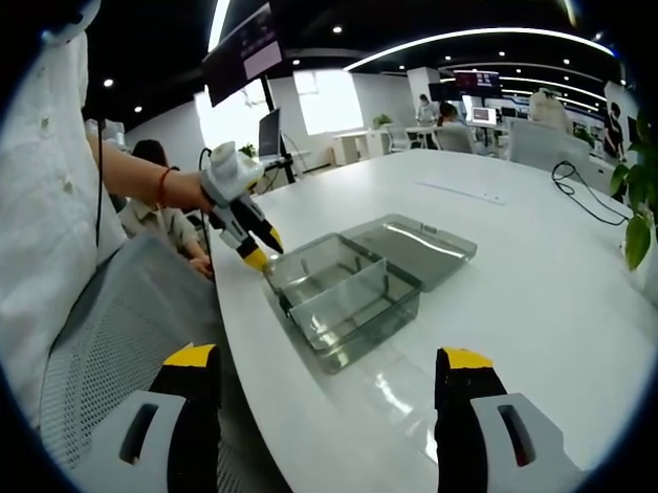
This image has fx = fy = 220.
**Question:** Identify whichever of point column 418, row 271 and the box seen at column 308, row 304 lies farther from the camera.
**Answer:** point column 418, row 271

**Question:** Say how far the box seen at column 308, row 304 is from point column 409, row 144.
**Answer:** 3690 mm

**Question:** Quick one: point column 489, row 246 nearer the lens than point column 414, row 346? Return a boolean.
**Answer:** false

